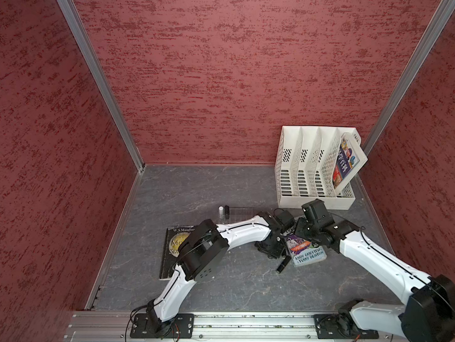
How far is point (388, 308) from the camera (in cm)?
55.1
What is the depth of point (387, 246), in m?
1.001
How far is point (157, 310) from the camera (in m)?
0.635
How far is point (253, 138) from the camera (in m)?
1.138
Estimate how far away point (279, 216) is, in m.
0.762
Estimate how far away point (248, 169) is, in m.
1.225
